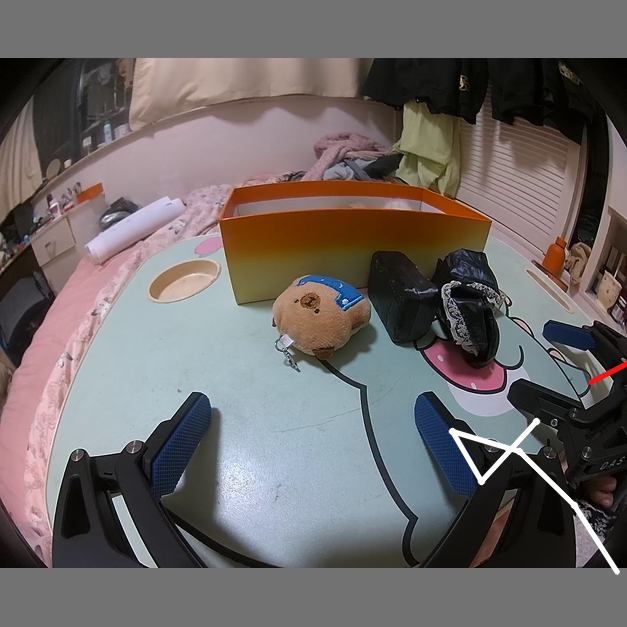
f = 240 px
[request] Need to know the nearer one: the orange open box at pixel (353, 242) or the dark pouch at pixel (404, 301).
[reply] dark pouch
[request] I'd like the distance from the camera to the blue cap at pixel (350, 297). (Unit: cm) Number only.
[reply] 13.4
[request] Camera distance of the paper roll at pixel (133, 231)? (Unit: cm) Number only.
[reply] 77.9
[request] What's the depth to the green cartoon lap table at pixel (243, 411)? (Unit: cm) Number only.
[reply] 11.2
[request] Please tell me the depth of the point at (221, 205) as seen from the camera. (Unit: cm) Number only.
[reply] 79.3
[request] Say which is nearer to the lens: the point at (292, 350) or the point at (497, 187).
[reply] point at (292, 350)
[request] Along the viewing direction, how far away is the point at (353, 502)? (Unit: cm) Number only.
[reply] 7.9
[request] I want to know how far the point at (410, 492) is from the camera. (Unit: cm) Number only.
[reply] 7.9
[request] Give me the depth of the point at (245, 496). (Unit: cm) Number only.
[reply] 8.0
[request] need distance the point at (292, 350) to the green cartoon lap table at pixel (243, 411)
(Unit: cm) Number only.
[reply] 4.8
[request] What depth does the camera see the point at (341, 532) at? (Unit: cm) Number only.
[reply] 6.9
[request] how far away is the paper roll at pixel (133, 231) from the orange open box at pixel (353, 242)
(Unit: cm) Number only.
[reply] 107.7
